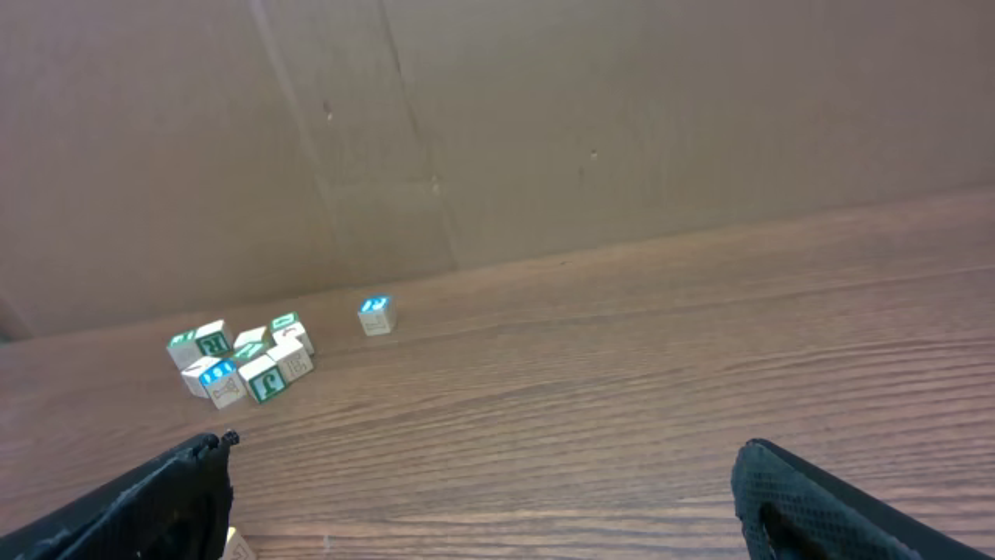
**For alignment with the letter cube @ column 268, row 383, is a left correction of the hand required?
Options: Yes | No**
Yes

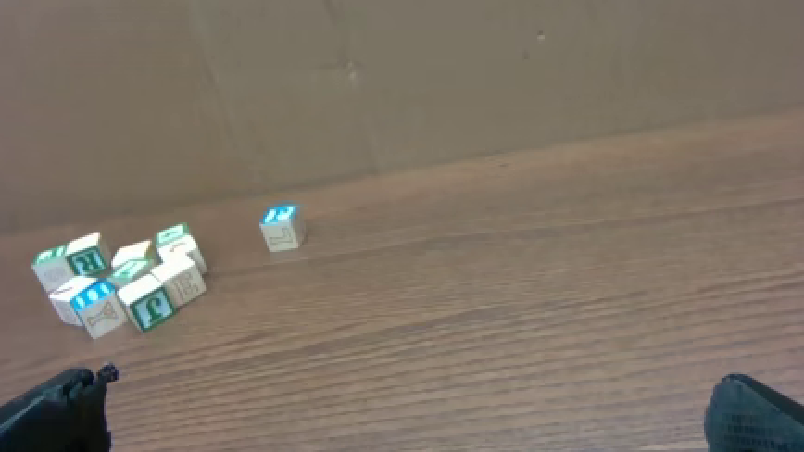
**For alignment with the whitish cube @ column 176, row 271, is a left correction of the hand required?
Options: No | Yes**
Yes

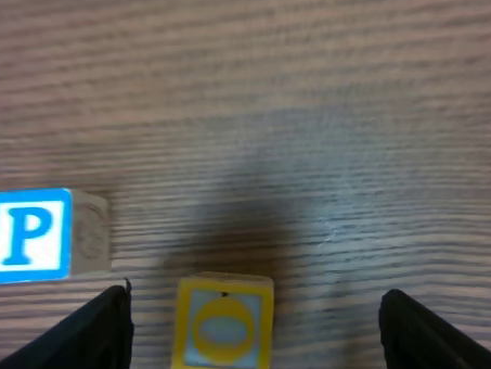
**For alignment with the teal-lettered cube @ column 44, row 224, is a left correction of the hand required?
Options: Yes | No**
Yes

